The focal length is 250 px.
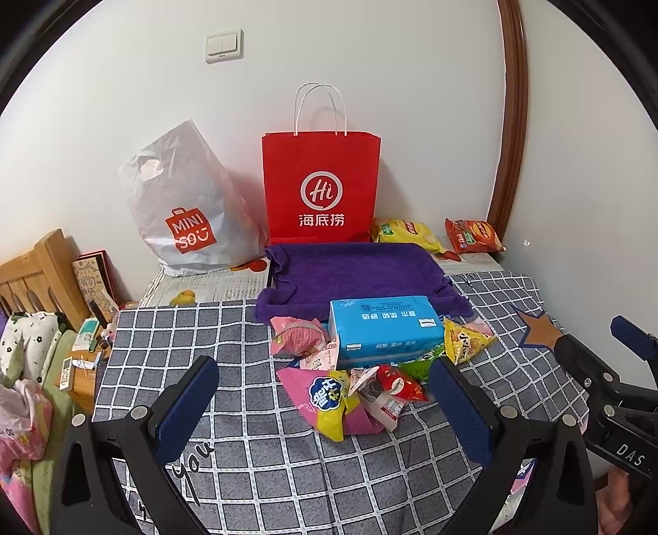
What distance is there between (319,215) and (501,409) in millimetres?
500

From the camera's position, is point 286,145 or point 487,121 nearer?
point 286,145

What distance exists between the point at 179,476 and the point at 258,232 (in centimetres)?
49.1

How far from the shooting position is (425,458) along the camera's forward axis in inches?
8.95

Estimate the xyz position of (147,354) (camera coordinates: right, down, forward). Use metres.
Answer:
(-0.288, 0.111, 0.328)

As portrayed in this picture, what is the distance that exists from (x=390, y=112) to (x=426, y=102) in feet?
0.356

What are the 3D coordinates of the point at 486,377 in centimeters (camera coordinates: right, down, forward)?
(24.9, 14.2, 31.5)

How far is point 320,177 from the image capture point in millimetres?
468

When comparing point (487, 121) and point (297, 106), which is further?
point (487, 121)

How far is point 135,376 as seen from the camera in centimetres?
28.8

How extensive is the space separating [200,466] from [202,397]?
0.737 feet

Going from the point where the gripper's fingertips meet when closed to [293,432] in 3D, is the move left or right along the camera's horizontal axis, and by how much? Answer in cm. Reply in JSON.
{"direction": "left", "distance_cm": 3.6}

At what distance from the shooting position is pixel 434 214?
26.65 inches

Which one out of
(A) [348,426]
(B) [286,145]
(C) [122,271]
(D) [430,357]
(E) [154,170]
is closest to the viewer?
(A) [348,426]

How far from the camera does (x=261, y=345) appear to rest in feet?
1.200

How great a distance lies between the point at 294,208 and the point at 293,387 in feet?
1.200

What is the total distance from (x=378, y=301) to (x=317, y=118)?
0.441 meters

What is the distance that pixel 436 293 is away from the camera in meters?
0.455

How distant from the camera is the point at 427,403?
0.957 feet

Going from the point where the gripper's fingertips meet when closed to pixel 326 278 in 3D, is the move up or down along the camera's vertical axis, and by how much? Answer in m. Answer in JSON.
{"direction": "up", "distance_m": 0.049}

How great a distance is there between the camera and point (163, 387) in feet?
0.946

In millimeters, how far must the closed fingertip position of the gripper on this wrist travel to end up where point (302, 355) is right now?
228

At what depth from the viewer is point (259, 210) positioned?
60.3 cm

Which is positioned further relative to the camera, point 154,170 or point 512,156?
point 512,156

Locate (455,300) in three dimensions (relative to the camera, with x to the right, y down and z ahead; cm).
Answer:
(23.6, 2.5, 41.2)

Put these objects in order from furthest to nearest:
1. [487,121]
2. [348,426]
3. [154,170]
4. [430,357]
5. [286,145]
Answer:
[487,121], [286,145], [154,170], [430,357], [348,426]

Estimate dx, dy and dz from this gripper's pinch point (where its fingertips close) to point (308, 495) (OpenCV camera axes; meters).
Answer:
(-0.017, 0.184, 0.067)
